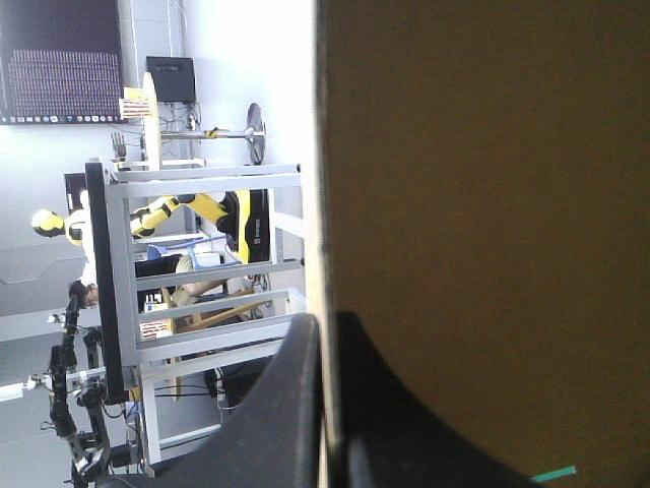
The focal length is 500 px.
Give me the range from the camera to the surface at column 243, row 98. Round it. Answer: 13 ft.
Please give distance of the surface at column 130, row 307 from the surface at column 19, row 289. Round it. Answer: 12 ft.
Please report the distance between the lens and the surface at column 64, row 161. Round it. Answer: 17 ft.
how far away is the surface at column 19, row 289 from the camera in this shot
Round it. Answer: 16 ft.
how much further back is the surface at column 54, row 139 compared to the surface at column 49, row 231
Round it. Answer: 6 ft.
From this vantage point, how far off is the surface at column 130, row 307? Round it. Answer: 6 ft.
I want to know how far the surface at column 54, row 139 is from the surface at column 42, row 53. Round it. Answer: 3 ft.
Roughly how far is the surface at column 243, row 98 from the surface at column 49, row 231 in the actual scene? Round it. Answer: 5 ft.
